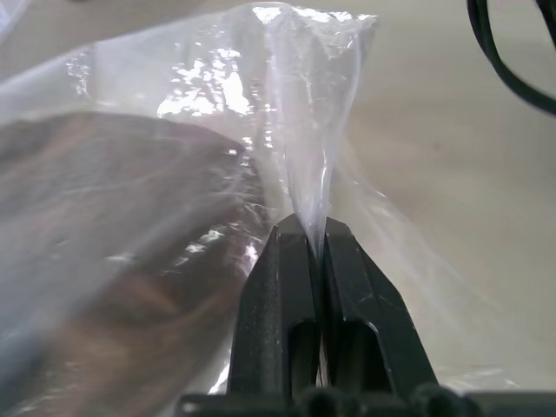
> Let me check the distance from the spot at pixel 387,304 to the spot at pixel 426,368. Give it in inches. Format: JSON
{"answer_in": 0.5}
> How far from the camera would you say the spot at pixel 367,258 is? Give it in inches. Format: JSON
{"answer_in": 2.9}
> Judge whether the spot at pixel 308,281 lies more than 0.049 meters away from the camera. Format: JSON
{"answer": true}
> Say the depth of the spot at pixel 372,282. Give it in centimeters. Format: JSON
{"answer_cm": 6.8}
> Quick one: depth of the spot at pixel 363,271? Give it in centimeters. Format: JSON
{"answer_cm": 7.0}
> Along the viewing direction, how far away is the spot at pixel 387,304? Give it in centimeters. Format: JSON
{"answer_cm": 6.4}
